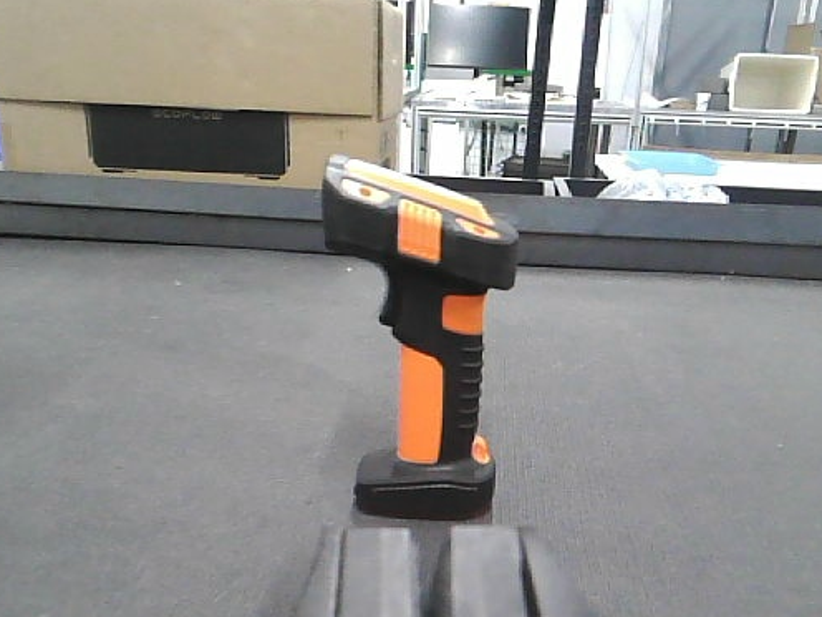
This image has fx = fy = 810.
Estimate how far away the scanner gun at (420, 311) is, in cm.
43.5
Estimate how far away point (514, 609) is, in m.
0.093
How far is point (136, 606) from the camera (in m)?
0.374
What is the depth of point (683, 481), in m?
0.502
